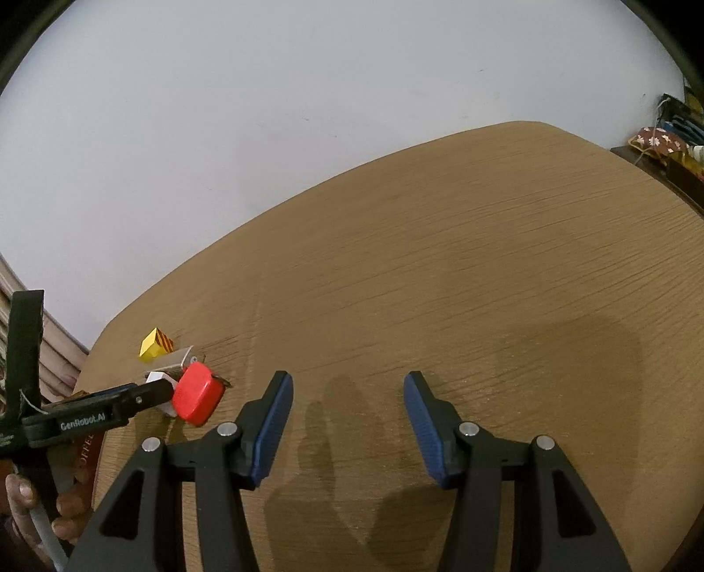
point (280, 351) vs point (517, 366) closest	Point (517, 366)
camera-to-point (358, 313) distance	185 millimetres
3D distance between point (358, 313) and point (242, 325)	112 millimetres
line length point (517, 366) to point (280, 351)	154 millimetres
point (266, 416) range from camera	84 millimetres
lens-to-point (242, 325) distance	231 millimetres
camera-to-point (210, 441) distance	68 millimetres
